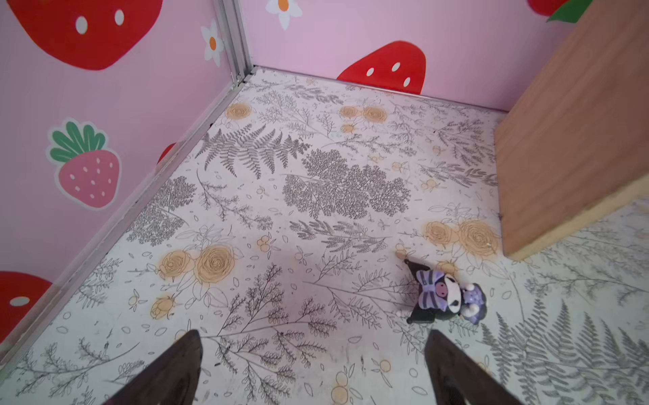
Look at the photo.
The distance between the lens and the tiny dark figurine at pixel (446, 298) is 18.2cm.
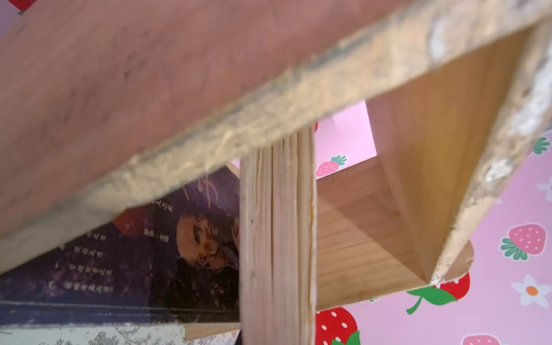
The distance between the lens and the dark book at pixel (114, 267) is 13.8cm.
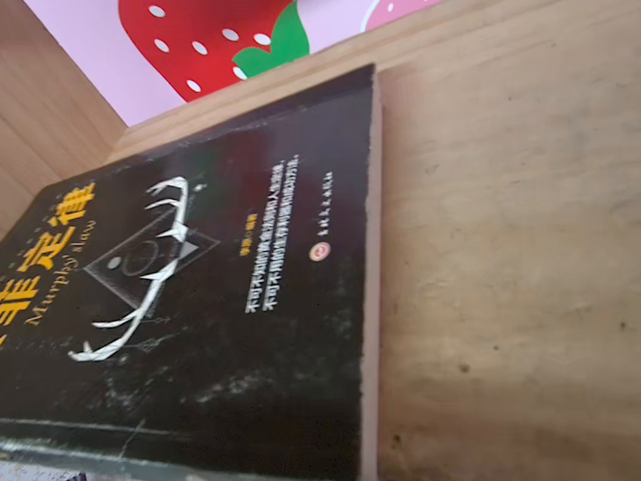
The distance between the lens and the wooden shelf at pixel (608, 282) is 11.3cm.
